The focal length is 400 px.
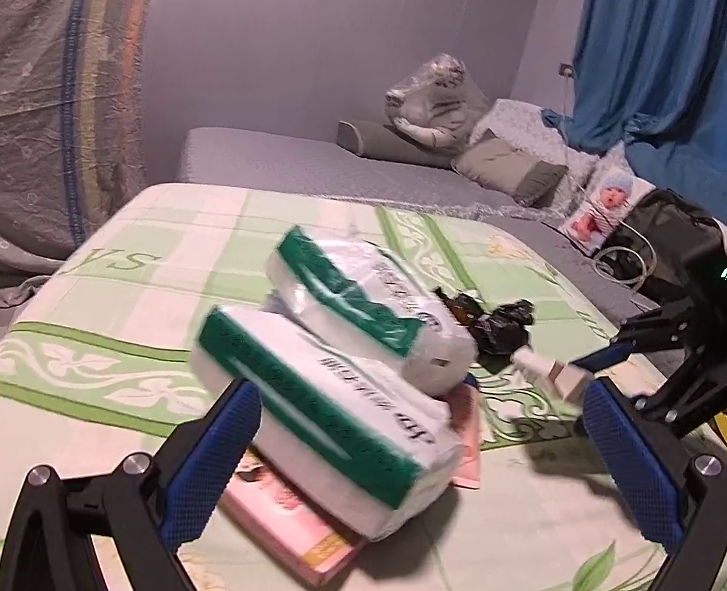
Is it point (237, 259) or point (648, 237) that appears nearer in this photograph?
point (237, 259)

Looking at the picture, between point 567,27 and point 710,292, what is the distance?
8.369ft

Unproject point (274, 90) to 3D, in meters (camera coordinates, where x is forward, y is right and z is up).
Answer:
(1.750, -0.465, 0.982)

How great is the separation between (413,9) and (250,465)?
2.280 m

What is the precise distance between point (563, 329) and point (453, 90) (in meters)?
1.815

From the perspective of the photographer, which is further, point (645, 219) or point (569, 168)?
point (569, 168)

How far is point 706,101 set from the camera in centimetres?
114.6

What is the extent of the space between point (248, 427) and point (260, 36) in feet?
6.441

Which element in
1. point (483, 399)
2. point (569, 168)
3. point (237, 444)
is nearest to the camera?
point (237, 444)

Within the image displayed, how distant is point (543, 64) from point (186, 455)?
8.974 feet

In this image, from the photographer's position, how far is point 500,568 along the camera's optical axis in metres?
0.184

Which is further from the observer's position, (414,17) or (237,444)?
(414,17)

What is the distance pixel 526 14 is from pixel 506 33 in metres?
0.251

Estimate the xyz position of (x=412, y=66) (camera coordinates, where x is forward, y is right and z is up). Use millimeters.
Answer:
(1958, 241, 1273)

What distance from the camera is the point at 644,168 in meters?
1.313

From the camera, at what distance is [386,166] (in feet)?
5.707

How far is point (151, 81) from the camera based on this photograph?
1.453 metres

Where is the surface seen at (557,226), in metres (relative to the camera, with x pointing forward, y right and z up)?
(1.476, 0.784, 0.278)

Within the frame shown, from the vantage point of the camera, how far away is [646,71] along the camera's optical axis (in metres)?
1.383

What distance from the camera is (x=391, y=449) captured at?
0.549 feet

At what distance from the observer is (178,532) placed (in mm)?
67

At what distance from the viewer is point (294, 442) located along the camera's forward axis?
0.189m

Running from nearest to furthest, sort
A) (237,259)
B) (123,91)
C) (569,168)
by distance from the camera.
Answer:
(237,259)
(123,91)
(569,168)
